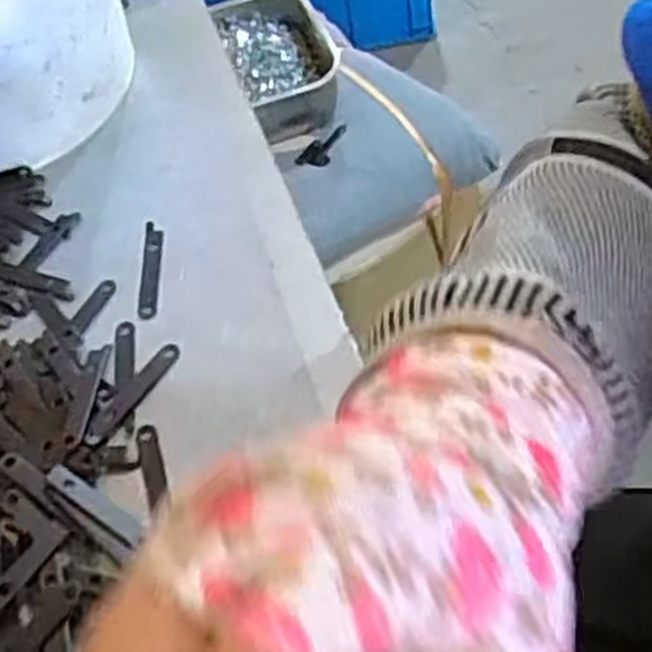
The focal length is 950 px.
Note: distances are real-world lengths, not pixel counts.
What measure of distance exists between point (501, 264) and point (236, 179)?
0.206 metres

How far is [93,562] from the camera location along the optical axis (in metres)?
0.348

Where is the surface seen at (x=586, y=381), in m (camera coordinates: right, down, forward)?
(0.071, 0.014, 0.266)

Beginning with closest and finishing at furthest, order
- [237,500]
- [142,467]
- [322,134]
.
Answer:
1. [237,500]
2. [142,467]
3. [322,134]

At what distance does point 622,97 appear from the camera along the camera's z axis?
14.22 inches

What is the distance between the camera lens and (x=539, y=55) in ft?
5.457

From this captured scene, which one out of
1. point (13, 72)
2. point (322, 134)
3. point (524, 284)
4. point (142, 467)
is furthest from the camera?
point (322, 134)

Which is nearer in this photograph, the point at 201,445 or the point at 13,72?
the point at 201,445

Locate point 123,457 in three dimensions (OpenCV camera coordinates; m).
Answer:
(-0.078, 0.050, 0.374)

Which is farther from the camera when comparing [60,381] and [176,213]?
[176,213]

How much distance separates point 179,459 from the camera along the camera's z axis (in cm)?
37.4

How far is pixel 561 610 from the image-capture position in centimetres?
21.1

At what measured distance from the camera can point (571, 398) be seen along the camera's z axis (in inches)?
10.25

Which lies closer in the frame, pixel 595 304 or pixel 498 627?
pixel 498 627

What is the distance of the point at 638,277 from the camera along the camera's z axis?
30.7 centimetres

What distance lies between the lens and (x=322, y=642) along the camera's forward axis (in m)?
0.167

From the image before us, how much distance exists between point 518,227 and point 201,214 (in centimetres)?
19.0

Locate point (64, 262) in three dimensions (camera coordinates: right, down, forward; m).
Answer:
(-0.121, -0.029, 0.438)

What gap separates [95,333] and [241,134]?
13.3 centimetres

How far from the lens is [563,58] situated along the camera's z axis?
1.659m

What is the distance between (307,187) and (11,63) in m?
0.406
